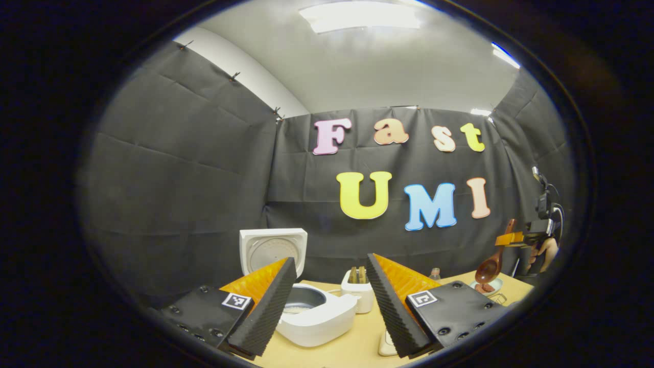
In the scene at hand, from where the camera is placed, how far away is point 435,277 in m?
0.427

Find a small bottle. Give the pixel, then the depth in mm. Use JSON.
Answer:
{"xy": [435, 275], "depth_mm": 431}

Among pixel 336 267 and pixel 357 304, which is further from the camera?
pixel 336 267

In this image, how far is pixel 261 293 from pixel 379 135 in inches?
47.44

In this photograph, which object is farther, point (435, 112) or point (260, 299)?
point (435, 112)

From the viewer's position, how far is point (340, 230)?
0.966 m

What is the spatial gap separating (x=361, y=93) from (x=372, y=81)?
414mm

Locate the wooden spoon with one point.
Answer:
(489, 267)

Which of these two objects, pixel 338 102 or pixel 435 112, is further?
pixel 338 102

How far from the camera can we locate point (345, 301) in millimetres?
377

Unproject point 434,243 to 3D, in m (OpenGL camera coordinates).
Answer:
(0.633, -0.393, -0.780)

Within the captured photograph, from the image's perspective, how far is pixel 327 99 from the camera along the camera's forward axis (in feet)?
10.176

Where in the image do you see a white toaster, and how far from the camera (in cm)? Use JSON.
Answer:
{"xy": [360, 292], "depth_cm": 49.6}

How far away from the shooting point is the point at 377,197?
37.85 inches

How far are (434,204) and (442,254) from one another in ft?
1.196

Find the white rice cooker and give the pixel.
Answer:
(319, 319)

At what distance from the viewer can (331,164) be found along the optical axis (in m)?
1.128

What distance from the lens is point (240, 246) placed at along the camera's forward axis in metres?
0.408

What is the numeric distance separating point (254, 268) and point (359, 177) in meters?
0.833

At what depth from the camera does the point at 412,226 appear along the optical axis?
0.857 meters

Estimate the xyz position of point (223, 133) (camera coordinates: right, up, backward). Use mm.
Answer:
(-654, 372, -808)
